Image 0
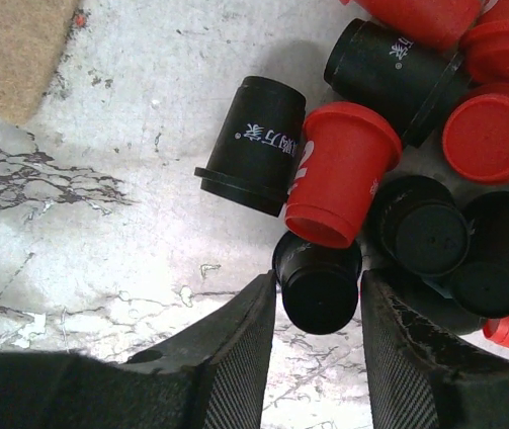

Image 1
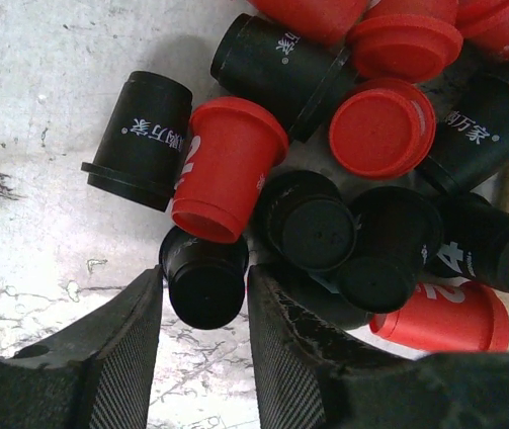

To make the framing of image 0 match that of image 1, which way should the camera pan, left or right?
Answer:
Right.
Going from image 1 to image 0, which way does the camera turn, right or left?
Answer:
Left.
